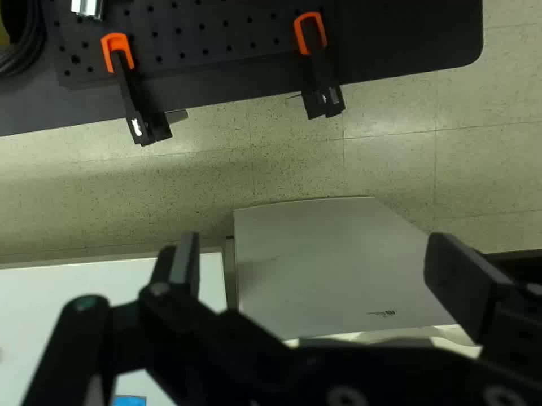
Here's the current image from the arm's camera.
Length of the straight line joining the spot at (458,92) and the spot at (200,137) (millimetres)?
Just about 860 millimetres.
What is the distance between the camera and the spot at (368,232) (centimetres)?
Estimated at 108.5 centimetres.
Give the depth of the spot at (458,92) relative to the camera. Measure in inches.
55.4 inches, roughly.
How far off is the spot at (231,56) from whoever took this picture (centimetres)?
Looks like 50.1 centimetres.
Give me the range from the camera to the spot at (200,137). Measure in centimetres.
Around 141.1 centimetres.
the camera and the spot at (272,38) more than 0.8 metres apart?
Nope.
